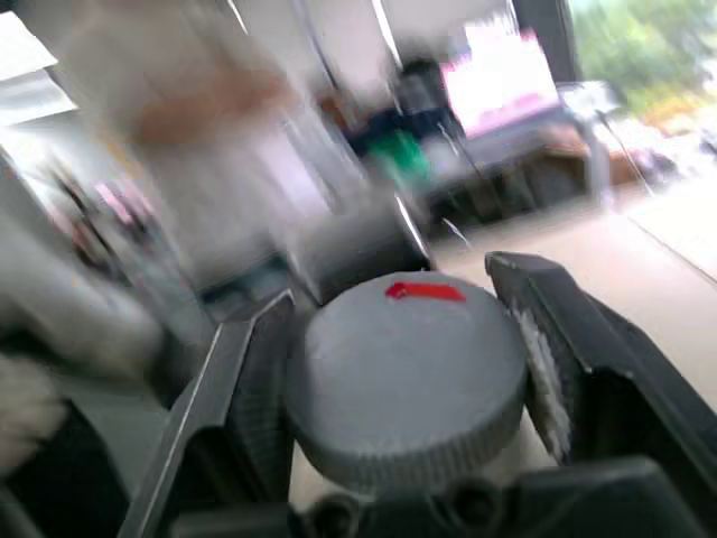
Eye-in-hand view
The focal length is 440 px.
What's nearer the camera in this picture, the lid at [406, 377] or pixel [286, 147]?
That's the lid at [406, 377].

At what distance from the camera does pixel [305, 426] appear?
About 0.075m.

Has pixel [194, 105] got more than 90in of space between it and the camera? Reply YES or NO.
NO

